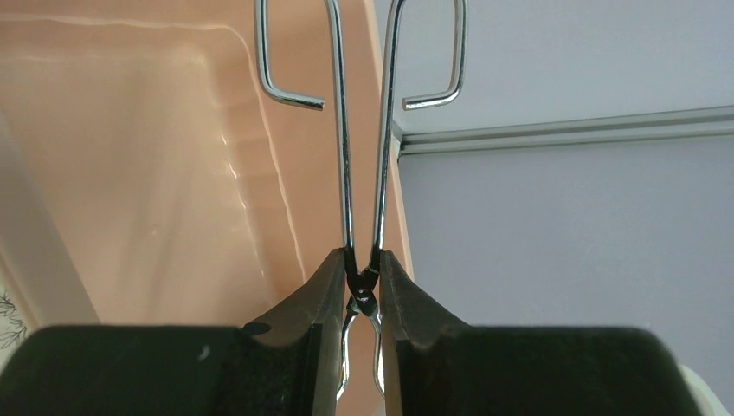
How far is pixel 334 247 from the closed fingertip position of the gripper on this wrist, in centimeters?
15.3

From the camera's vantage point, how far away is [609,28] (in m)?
0.338

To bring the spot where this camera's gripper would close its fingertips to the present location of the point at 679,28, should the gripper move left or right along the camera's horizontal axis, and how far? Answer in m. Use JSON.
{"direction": "right", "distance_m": 0.276}

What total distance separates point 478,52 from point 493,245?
0.947 feet

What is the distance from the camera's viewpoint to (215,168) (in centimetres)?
30.1

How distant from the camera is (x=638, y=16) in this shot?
0.321 m

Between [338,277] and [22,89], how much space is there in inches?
8.40

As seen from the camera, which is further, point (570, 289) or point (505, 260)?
point (505, 260)

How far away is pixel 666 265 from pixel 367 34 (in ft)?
1.530

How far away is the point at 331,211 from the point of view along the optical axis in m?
0.294

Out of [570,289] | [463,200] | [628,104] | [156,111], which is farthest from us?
[463,200]

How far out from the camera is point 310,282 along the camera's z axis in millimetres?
107

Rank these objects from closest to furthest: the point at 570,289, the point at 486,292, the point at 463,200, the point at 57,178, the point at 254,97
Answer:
the point at 57,178, the point at 254,97, the point at 570,289, the point at 486,292, the point at 463,200

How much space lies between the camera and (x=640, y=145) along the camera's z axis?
0.509 metres

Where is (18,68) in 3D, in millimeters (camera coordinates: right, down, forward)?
(-186, -76, 196)

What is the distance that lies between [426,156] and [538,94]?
0.247 m

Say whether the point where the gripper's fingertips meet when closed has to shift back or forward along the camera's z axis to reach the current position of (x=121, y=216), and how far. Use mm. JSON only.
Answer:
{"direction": "forward", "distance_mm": 91}

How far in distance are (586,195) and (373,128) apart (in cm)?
40.6

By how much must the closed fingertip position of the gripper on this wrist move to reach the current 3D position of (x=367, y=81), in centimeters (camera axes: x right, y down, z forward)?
(0.1, -10.5, 9.7)

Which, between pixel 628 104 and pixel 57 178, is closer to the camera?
pixel 57 178

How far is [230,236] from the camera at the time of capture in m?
0.315

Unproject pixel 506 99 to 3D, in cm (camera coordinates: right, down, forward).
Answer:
(17.4, -14.2, 46.8)

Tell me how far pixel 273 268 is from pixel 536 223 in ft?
1.281

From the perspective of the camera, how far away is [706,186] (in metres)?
0.461

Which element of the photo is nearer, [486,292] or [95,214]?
[95,214]

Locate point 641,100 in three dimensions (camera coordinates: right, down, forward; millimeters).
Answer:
(314, -128, 424)

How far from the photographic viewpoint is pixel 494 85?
0.448m
